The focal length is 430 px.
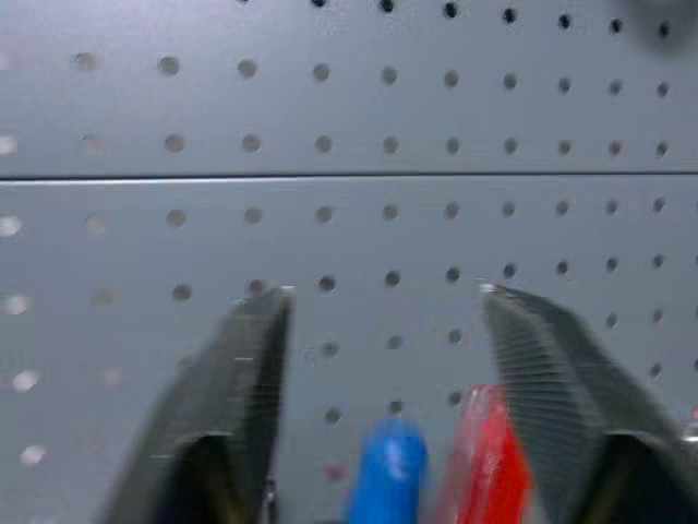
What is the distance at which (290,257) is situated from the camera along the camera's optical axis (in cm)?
15.4

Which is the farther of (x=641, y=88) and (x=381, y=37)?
(x=641, y=88)

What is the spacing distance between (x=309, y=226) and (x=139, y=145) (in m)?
0.062

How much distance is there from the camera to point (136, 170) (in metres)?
0.141

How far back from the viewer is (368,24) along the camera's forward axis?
0.155 meters

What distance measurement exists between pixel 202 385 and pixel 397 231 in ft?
0.358

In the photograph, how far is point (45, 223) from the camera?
0.136 metres

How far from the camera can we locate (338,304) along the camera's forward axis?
159 mm

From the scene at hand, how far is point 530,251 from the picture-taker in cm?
17.8

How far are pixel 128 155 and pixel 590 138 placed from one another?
0.592 feet

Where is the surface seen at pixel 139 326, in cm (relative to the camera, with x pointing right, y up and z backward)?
(-7.0, -2.1, -14.4)

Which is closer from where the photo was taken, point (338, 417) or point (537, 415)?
point (537, 415)

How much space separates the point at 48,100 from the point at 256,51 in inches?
2.67

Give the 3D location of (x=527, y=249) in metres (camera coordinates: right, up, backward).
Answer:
(0.074, 0.006, -0.178)

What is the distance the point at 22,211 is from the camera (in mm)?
134

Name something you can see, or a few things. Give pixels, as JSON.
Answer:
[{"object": "slim blue-handled screwdriver", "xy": [389, 471]}]

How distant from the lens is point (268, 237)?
0.499 feet

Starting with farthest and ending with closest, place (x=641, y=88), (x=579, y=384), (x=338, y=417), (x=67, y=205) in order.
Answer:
(x=641, y=88) > (x=338, y=417) > (x=67, y=205) > (x=579, y=384)
